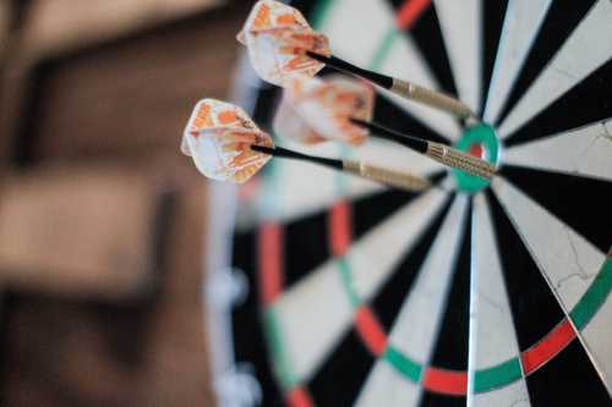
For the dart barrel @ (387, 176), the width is 0.6 cm.
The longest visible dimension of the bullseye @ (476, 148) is 3.2 cm.
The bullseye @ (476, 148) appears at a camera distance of 43.5 cm.
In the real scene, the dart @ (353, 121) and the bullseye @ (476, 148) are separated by 5.8 cm, point to point.
